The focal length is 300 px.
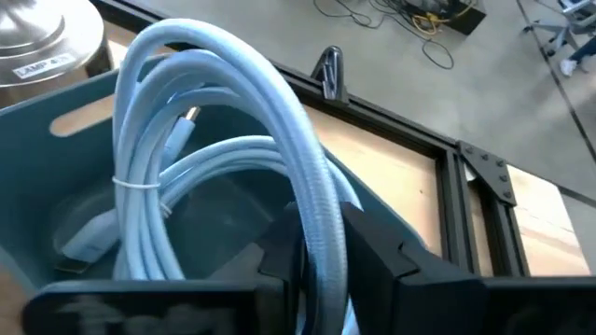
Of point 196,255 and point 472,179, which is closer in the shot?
point 196,255

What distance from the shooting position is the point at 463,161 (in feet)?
1.048

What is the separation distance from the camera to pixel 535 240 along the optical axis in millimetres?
320

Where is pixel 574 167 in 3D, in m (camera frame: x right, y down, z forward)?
(2.046, 0.001, 2.224)

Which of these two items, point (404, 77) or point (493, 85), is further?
point (493, 85)

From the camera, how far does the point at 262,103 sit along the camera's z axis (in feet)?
0.267

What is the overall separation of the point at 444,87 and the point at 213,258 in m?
2.400

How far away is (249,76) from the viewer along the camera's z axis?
0.268ft

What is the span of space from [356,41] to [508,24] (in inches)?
93.96

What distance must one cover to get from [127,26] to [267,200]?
21.8 cm

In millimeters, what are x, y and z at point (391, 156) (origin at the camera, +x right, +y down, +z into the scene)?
(97, -12, 315)

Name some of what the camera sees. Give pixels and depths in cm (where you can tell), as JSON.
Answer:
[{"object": "blue bin", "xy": [56, 122], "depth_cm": 15.6}, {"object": "light blue HDMI cable coil", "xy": [234, 140]}]

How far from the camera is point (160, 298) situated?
0.111 feet

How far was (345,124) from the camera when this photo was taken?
317 millimetres

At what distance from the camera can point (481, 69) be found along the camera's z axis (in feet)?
8.424

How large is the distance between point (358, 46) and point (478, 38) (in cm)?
155.7

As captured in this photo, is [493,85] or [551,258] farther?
[493,85]

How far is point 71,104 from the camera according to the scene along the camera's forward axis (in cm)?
15.0
